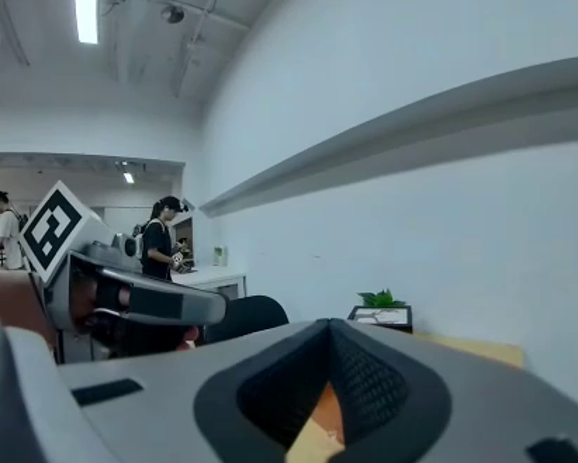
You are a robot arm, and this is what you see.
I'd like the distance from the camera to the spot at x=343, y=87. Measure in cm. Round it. 73 cm from the camera.
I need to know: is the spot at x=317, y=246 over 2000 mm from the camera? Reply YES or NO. NO
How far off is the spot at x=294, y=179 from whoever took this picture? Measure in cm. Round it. Somewhere near 128 cm.
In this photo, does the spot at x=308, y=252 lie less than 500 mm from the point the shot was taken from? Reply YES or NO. NO
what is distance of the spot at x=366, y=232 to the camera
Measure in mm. Roughly 855 mm from the viewpoint.
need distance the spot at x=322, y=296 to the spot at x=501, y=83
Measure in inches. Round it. Roughly 46 in.
